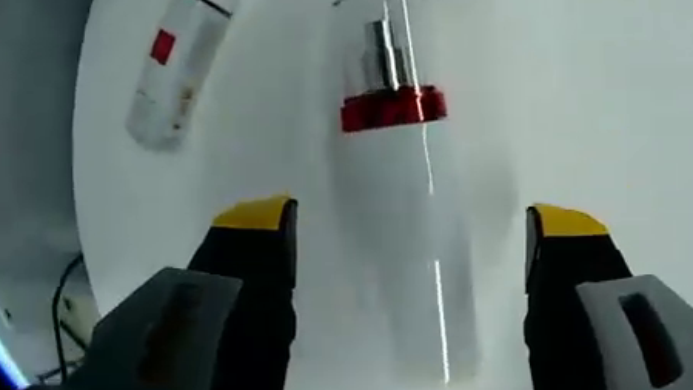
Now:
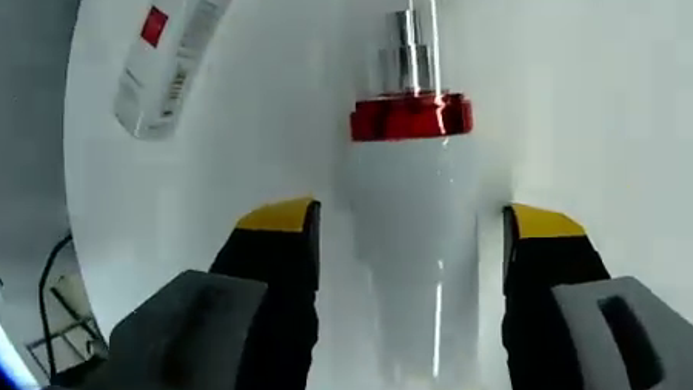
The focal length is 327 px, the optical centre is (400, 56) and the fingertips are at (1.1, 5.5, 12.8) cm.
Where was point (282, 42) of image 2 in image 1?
[277, 57]
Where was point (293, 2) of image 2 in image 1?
[285, 21]
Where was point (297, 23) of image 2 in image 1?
[290, 39]
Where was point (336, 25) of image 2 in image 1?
[324, 37]
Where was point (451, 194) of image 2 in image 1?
[433, 177]
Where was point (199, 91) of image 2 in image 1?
[204, 107]
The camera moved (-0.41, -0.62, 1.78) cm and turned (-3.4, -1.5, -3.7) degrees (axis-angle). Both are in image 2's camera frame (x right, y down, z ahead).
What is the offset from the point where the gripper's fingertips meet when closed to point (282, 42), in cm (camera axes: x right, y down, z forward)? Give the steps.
Match in image 1: (277, 57)
Lens distortion: small
With the camera's turn undone = (277, 57) rotated by (3.4, 1.5, 3.7) degrees = (287, 30)
Parallax in y = 30 − 42 = -12 px
Pixels from centre = 30 − 56 = -26 px
Depth = (focal length × move down − pixels from centre × move ahead) / parallax = (327 × (-0.62) − (-26) × 1.78) / (-12) = (-202.74 − (-46.28)) / (-12) = -156.46 / (-12) = 13.0 cm
Right of the camera ≈ -5.0 cm
Down from the camera ≈ -0.6 cm
From the fingertips = (right, down, depth) − fingertips = (-5.0, -0.6, 13.0) − (1.1, 5.5, 12.8) = (-6.1, -6.1, 0.2) cm
Would the fingertips close on that exact spot? no
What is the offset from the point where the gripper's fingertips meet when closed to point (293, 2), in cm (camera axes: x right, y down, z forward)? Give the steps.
Match in image 1: (285, 21)
Lens distortion: small
With the camera's turn undone = (285, 21) rotated by (3.4, 1.5, 3.7) degrees = (297, -5)
Parallax in y = -5 − 2 = -7 px, too small to triangulate
Estimated depth ≈ 13.6 cm
Right of the camera ≈ -4.7 cm
Down from the camera ≈ -2.4 cm
From the fingertips = (right, down, depth) − fingertips = (-4.7, -2.4, 13.6) − (1.1, 5.5, 12.8) = (-5.8, -7.9, 0.8) cm
Would the fingertips close on that exact spot? no
